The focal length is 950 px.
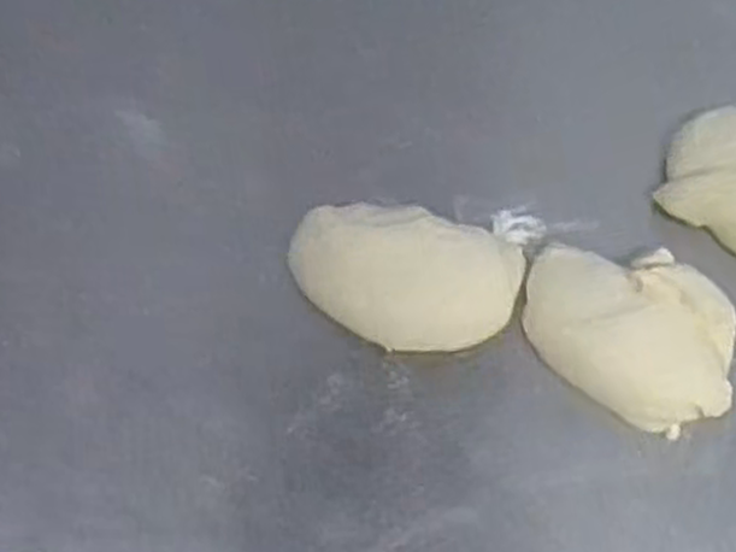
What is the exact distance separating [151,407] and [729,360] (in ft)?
1.113

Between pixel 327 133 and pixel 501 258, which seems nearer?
pixel 501 258

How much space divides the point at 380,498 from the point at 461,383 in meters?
0.080

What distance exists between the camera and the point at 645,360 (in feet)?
1.713

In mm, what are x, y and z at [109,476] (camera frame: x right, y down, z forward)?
(-151, 117, 557)

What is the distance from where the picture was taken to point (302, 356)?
567 millimetres

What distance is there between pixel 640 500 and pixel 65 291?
14.49 inches

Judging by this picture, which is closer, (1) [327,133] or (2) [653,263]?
(2) [653,263]

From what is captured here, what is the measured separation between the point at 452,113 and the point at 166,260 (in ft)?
0.720

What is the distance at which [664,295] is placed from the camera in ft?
1.723

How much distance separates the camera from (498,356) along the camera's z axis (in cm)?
54.9

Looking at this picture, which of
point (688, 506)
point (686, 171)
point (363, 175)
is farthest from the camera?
point (363, 175)

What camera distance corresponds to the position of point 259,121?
0.644 metres

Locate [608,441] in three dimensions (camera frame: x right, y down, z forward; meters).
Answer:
(0.136, 0.093, 0.529)

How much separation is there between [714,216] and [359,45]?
0.876 ft

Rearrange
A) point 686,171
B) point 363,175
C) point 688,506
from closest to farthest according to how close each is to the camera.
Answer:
point 688,506
point 686,171
point 363,175

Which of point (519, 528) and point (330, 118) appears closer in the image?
point (519, 528)

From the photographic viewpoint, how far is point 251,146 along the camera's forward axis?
636 mm

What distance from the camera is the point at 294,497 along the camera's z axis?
1.763 ft

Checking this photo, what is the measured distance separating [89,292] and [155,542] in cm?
16.4

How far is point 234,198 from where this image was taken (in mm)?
622

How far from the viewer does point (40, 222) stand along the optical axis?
0.618 metres

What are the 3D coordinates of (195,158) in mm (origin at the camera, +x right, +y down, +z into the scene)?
(-114, -78, 631)
